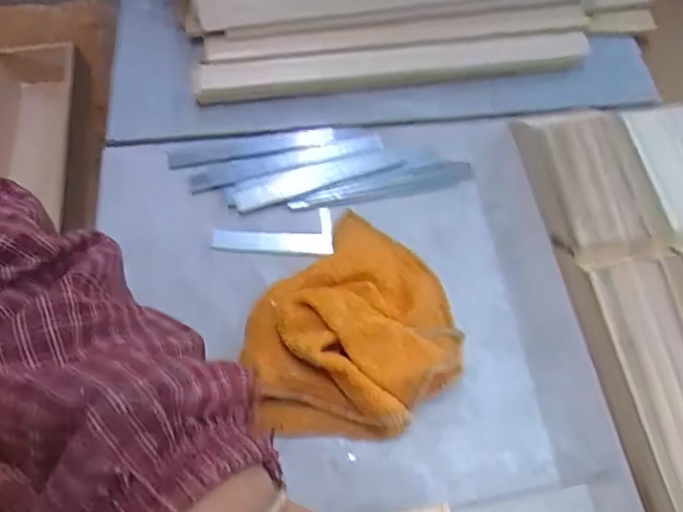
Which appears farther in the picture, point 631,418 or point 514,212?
point 514,212

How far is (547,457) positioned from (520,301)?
91mm

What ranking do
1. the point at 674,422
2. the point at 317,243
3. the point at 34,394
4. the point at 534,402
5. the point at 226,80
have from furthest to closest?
the point at 226,80, the point at 317,243, the point at 534,402, the point at 674,422, the point at 34,394

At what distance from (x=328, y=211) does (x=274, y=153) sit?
58 millimetres

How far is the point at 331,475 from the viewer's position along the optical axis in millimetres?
300

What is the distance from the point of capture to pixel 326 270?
0.330 meters

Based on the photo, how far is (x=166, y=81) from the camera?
0.485 metres

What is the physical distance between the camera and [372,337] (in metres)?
0.300

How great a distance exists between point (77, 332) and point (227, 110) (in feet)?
0.774

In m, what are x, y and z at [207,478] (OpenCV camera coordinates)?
(-0.046, 0.076, 0.184)

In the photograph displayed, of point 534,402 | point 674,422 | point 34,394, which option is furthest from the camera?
point 534,402

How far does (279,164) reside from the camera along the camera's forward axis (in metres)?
0.373

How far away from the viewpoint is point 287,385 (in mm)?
299

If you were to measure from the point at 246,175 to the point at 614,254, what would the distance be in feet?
0.783

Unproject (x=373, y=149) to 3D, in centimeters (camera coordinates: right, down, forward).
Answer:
(2.2, -7.5, 37.6)

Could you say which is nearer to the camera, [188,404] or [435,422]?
[188,404]

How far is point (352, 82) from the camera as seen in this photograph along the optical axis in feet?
1.279

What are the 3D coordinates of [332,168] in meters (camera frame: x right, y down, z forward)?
(-0.006, -0.060, 0.371)

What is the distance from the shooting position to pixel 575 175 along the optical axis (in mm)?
331

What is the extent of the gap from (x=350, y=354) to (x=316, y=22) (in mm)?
258

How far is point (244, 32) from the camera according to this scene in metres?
0.392

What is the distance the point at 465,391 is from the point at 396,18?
0.286 metres

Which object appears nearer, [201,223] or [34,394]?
[34,394]
